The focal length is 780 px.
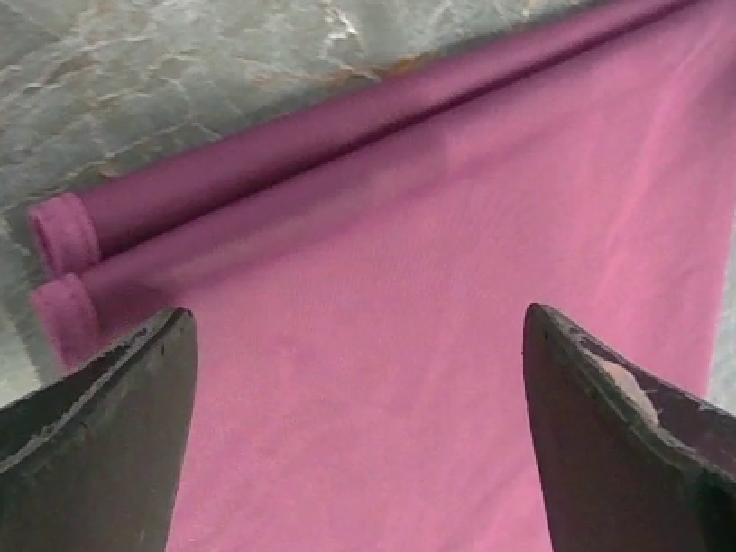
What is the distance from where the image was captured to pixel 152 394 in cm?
11.7

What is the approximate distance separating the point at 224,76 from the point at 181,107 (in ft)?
0.035

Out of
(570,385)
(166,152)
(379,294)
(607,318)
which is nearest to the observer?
(570,385)

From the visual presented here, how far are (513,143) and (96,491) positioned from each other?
146 millimetres

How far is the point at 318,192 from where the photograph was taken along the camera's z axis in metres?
0.165

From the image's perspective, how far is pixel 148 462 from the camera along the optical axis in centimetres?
11.6

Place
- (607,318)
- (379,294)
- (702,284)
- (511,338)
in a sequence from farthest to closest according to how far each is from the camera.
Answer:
(702,284), (607,318), (511,338), (379,294)

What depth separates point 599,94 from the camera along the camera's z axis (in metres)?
0.222

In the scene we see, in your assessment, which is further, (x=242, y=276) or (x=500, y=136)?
(x=500, y=136)

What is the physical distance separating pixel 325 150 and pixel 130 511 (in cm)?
8.5

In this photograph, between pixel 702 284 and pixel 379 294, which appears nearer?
pixel 379 294

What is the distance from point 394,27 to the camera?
171 mm

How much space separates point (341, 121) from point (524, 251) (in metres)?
0.090

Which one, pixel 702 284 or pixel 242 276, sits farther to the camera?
pixel 702 284

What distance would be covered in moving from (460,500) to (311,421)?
0.084 m

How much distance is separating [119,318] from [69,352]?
0.035ft

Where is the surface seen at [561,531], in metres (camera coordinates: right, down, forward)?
(0.029, 0.038, 0.121)

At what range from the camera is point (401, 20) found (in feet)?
0.562

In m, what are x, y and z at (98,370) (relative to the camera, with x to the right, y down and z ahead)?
(-0.037, 0.013, 0.108)

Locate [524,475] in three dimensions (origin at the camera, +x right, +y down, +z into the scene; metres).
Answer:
(0.056, 0.071, 0.284)

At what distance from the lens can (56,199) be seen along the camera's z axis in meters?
0.135

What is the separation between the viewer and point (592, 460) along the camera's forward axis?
104 mm

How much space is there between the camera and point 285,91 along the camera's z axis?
16.0cm
